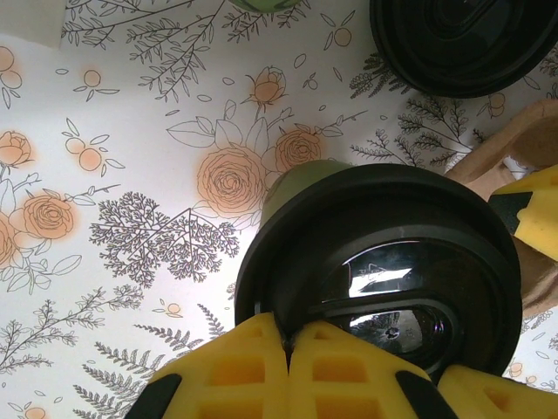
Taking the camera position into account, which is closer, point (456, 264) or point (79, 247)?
point (456, 264)

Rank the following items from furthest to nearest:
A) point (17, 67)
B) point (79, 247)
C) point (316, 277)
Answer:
point (79, 247)
point (17, 67)
point (316, 277)

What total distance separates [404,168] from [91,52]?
16.6cm

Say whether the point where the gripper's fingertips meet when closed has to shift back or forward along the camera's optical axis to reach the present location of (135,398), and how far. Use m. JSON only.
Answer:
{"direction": "back", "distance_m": 0.037}

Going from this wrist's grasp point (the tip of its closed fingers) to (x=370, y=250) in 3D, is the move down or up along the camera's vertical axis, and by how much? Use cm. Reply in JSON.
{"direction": "up", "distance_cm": 2.4}

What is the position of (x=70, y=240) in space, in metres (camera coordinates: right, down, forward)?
(-0.124, 0.018, 0.197)

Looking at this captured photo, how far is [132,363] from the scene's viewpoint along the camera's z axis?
226mm

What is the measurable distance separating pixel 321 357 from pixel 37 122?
19.1cm

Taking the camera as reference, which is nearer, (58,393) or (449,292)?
(449,292)

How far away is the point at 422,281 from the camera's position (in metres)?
0.091

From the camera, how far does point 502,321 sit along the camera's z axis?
0.098 metres

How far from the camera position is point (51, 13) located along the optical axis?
164 millimetres

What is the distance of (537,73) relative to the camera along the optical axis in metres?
0.195

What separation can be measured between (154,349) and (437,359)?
0.608 ft

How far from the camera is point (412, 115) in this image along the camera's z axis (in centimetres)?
19.5

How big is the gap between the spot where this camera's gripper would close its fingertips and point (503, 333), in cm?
6.4

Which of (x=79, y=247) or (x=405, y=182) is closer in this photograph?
(x=405, y=182)

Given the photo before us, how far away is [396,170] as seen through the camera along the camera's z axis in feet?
0.298

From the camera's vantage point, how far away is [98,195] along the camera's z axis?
0.628ft

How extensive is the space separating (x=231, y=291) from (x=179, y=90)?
124 millimetres

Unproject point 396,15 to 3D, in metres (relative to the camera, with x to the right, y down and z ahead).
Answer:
(0.051, -0.086, 0.150)

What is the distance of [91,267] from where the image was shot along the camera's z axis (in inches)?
8.01

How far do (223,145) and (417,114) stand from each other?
0.112 meters

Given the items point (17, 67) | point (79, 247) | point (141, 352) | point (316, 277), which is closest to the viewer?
point (316, 277)

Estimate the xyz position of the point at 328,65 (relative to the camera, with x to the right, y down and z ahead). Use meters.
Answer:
(0.025, -0.078, 0.183)

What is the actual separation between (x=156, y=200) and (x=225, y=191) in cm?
4.0

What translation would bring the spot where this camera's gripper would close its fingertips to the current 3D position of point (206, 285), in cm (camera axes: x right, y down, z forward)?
(-5.0, 1.3, 12.1)
